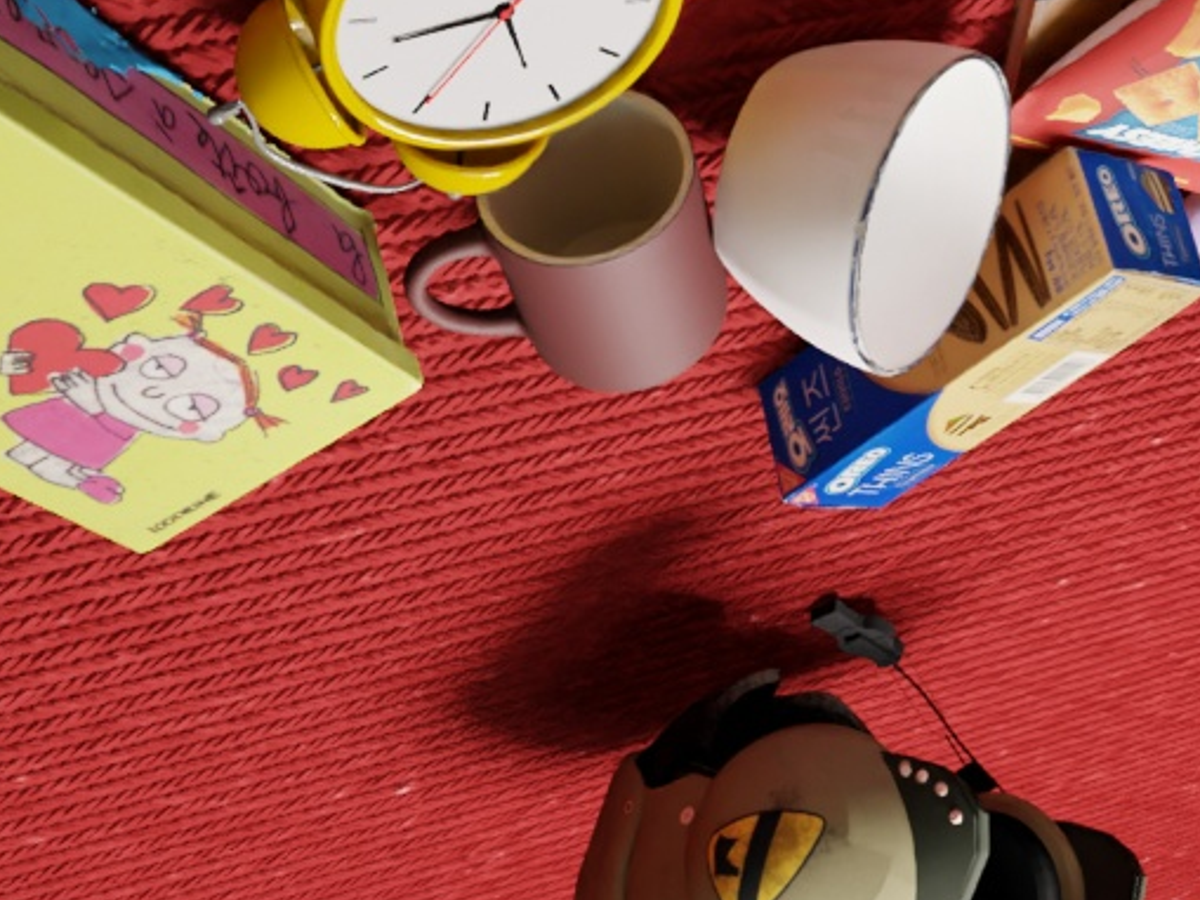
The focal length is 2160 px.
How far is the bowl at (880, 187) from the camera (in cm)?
74.0
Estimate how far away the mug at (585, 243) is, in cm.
73.8
